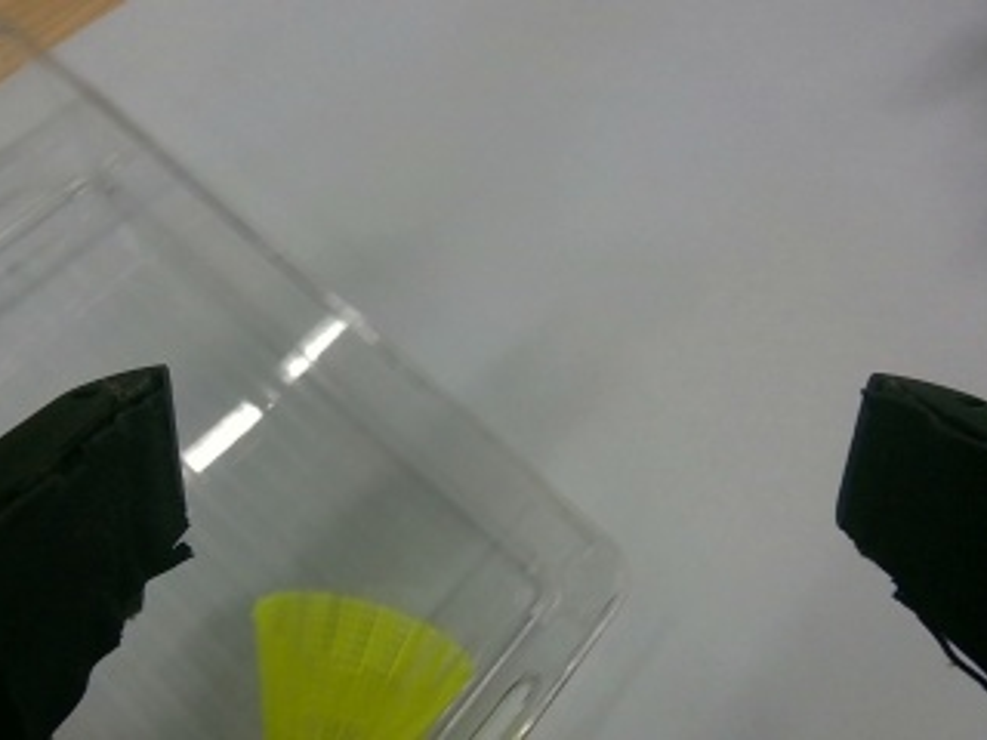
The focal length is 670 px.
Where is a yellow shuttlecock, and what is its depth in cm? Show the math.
Location: (368, 673)
Opposite edges: (260, 666), (473, 666)
Size in pixels = 473 - 260 = 213 px
Actual size ≈ 7.0 cm
Depth = focal length · actual size / size in pixels = 670 · 7.0 / 213 = 22.0 cm
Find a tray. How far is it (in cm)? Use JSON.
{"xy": [23, 263], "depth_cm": 26.2}
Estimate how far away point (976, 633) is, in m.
0.069
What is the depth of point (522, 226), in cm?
28.5
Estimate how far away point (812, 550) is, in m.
0.247
